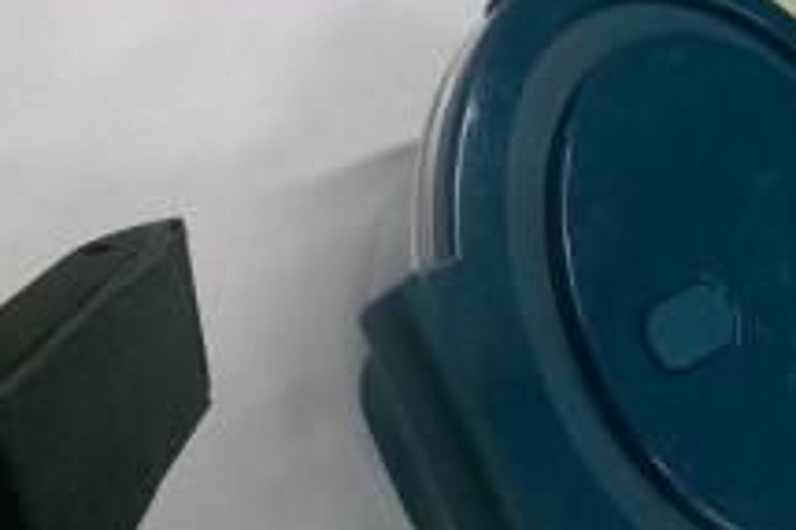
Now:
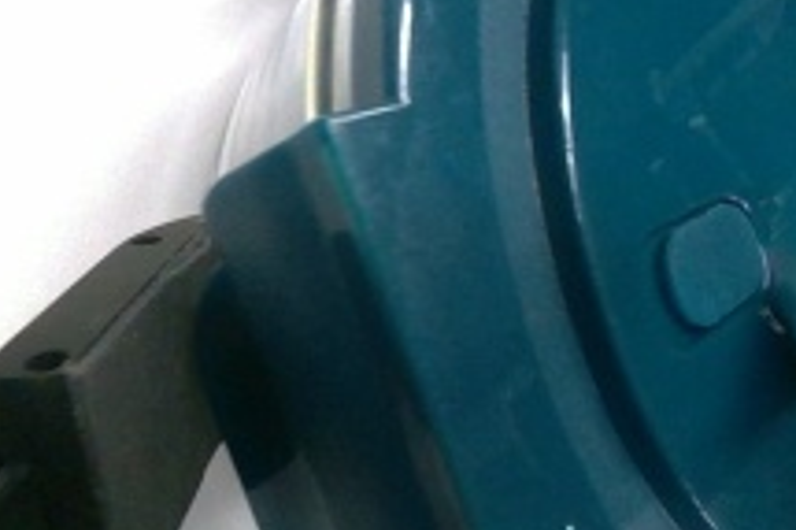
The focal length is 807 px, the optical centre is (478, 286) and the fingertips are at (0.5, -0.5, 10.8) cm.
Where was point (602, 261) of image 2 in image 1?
[596, 334]
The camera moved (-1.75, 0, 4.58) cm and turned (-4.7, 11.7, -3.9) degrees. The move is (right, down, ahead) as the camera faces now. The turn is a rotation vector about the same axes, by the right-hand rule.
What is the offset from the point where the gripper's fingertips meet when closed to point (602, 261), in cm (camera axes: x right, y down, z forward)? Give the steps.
Match in image 1: (596, 334)
Lens distortion: small
With the camera's turn undone = (596, 334) rotated by (4.7, -11.7, 3.9) degrees = (429, 270)
Shift in x = 429 - 602 = -173 px
Pixels from centre = 429 - 478 = -49 px
Depth = (focal length * move right - pixels from centre * move ahead) / shift = (807 * (-1.75) - (-49) * 4.58) / (-173) = (-1412.25 - (-224.42)) / (-173) = -1187.83 / (-173) = 6.9 cm
Right of the camera = (x - centre x) * depth / focal length = (602 - 478) * 6.9 / 807 = 1.1 cm
Down from the camera = (y - centre y) * depth / focal length = (261 - 286) * 6.9 / 807 = -0.2 cm
From the fingertips = (right, down, depth) - fingertips = (1.1, -0.2, 6.9) - (0.5, -0.5, 10.8) = (0.6, 0.3, -3.9) cm
If I closed now, would that point be between the fingertips? maybe
